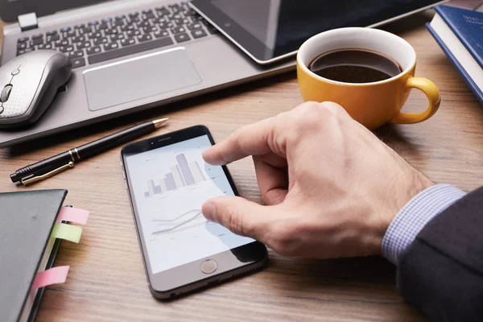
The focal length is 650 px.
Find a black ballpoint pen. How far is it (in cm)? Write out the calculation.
Location: (80, 154)
Opposite edges: (12, 181), (167, 118)
Size in the image = √((167 − 12)² + (181 − 118)²) = 167 px
True size ≈ 13.3 cm
Depth = focal length × true size / size in the image = 650 × 13.3 / 167 = 51.8 cm
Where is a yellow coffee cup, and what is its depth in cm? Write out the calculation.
Location: (366, 95)
Opposite edges: (299, 53), (439, 105)
Size in the image = √((439 − 299)² + (105 − 53)²) = 149 px
True size ≈ 11.2 cm
Depth = focal length × true size / size in the image = 650 × 11.2 / 149 = 48.9 cm
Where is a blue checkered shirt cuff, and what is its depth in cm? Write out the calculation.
Location: (417, 218)
Opposite edges: (382, 253), (451, 185)
Size in the image = √((451 − 382)² + (253 − 185)²) = 97 px
True size ≈ 6.1 cm
Depth = focal length × true size / size in the image = 650 × 6.1 / 97 = 40.9 cm
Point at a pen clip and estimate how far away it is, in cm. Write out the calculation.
Location: (47, 174)
Opposite edges: (22, 183), (73, 163)
Size in the image = √((73 − 22)² + (183 − 163)²) = 55 px
True size ≈ 4.2 cm
Depth = focal length × true size / size in the image = 650 × 4.2 / 55 = 49.6 cm
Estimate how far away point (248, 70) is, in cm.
57.5
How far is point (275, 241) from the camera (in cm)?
41.7
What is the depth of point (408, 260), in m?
0.394
